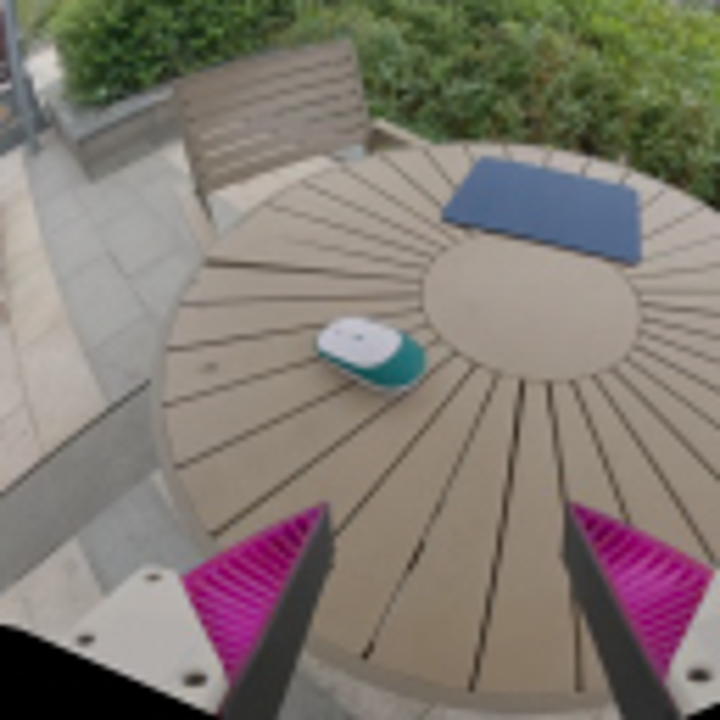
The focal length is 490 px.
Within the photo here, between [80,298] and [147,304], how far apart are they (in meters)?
0.372

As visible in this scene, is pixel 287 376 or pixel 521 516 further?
pixel 287 376

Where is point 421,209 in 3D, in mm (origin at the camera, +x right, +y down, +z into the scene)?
(76, -197, 615)

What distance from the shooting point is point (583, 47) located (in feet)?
5.220

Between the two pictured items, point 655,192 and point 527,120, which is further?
point 527,120

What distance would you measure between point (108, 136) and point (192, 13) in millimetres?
993

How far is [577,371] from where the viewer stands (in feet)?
1.353

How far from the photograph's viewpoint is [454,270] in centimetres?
52.2

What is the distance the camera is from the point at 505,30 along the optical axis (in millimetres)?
1801

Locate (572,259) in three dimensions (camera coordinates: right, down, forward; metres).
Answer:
(0.244, -0.117, 0.521)

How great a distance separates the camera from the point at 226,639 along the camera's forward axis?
0.091 meters

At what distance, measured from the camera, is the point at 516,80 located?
180.1 cm

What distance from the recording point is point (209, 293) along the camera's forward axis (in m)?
0.534

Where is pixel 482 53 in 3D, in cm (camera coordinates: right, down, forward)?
(51.1, -141.8, 188.5)

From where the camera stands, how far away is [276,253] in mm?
571

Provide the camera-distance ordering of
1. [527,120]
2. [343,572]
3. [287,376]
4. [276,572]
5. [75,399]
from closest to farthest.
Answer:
[276,572] < [343,572] < [287,376] < [75,399] < [527,120]

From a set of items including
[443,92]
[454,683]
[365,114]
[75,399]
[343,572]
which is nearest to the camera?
[454,683]

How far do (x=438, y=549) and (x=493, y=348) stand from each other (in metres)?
0.200

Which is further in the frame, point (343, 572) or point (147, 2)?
point (147, 2)

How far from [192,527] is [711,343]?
1.700 feet

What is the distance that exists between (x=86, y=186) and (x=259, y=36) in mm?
1570

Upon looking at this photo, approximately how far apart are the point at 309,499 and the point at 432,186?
0.475m

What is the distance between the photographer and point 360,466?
37.5cm
